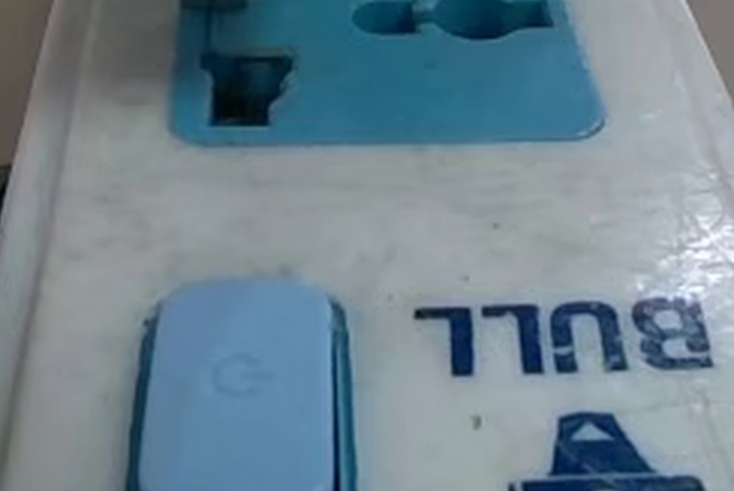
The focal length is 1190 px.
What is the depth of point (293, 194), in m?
0.086
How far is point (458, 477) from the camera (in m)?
0.069
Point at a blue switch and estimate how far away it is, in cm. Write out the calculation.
Position in the image: (236, 465)
Edge pixels: (139, 423), (335, 423)
Apparent size = 335 - 139 = 196 px
Actual size ≈ 1.1 cm
Distance from the camera = focal length * actual size / apparent size = 1190 * 1.1 / 196 = 6.7 cm
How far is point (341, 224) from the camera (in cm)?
8.4
